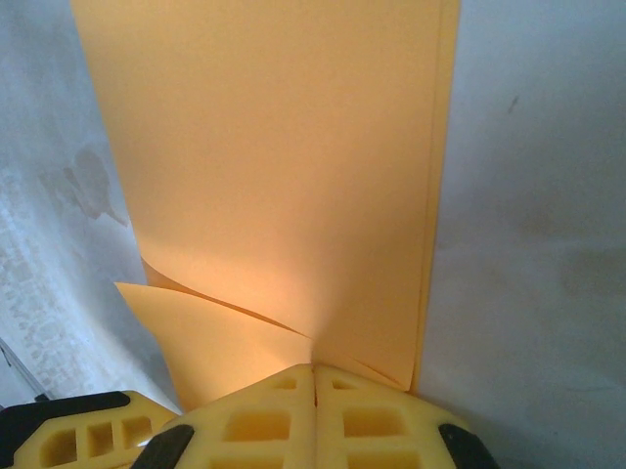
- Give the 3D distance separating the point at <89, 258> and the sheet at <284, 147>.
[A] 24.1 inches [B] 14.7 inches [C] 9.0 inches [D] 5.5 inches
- [D] 5.5 inches
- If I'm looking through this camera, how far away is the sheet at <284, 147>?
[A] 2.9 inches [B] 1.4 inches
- [A] 2.9 inches
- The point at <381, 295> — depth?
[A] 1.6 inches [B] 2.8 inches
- [B] 2.8 inches
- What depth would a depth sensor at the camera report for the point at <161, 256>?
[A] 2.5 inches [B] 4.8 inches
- [B] 4.8 inches
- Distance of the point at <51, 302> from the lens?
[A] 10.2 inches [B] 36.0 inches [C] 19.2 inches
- [A] 10.2 inches
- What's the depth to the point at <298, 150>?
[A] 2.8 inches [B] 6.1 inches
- [A] 2.8 inches
